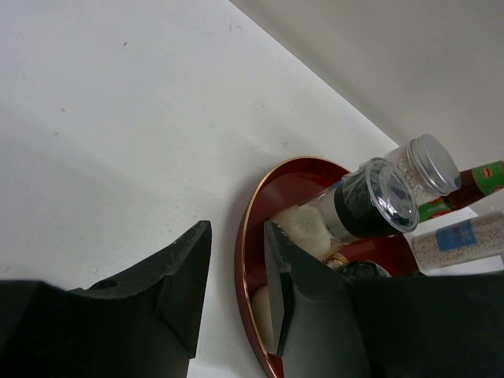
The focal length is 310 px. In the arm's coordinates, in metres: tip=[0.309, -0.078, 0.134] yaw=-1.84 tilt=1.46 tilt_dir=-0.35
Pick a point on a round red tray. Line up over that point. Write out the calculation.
Round red tray: pixel (298, 179)
Going straight down, the gripper lands at: (146, 283)
Error right in the image ≈ 0.165 m
Error up in the image ≈ 0.155 m
Image right, in the arm's axes = (cos(yaw), sin(yaw)) = (cos(-1.84), sin(-1.84)) = (-0.266, -0.964)
Image up, in the arm's axes = (-sin(yaw), cos(yaw)) = (0.964, -0.266)
Move = error right * image right + error up * image up = 0.165 * (-0.266, -0.964) + 0.155 * (0.964, -0.266) = (0.106, -0.200) m
New position = tip + move = (0.309, -0.078) + (0.106, -0.200) = (0.415, -0.278) m
Distance to move = sqrt(0.106^2 + (-0.200)^2) = 0.226 m
Lined up already (within 0.02 m)? 0.226 >= 0.02, so no
